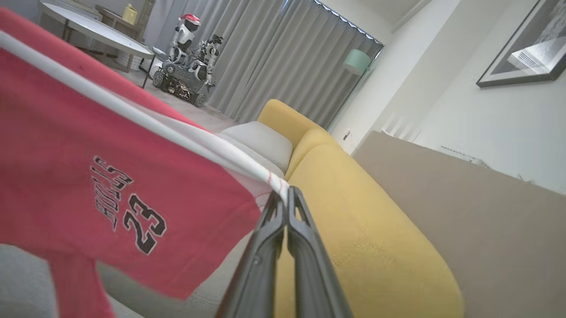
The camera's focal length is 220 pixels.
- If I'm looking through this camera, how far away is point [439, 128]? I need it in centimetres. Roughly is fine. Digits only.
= 127
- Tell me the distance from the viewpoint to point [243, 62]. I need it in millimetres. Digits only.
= 3327
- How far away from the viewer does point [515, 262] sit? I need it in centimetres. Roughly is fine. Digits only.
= 37
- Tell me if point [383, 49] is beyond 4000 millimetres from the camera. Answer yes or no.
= No
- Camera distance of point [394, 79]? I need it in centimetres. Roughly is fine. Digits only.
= 171
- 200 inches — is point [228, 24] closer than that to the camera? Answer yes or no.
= Yes
